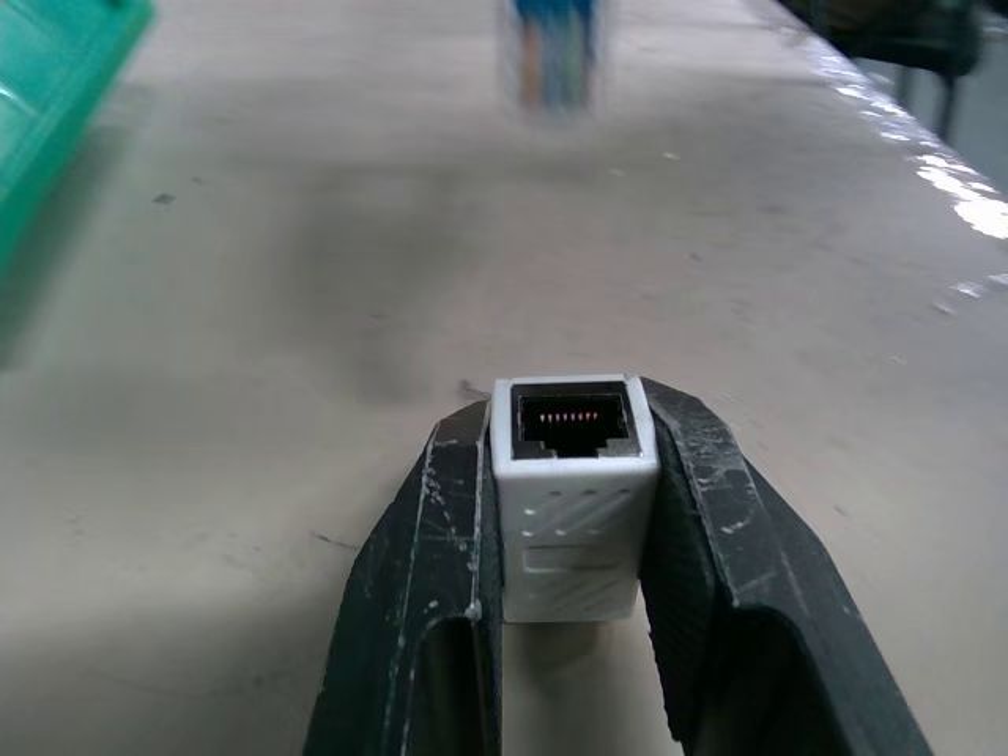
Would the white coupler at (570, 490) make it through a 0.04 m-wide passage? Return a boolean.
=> true
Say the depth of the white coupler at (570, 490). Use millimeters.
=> I'd estimate 73 mm.
